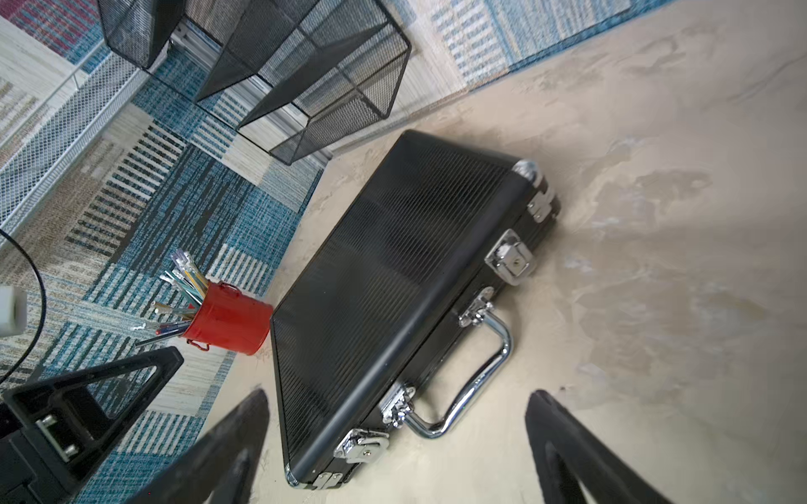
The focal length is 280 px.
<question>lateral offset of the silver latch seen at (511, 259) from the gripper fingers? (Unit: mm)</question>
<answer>Right 80 mm.</answer>
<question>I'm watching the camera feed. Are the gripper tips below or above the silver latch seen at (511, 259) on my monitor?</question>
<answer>Below.</answer>
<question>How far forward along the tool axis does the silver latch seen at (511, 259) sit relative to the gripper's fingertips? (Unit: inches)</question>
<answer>4.7 in.</answer>
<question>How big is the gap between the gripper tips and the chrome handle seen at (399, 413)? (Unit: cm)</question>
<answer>14.2 cm.</answer>
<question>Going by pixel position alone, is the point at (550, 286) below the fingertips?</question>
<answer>No.</answer>
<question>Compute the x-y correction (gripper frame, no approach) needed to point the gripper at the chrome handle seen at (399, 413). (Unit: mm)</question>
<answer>Left 1 mm / down 117 mm.</answer>
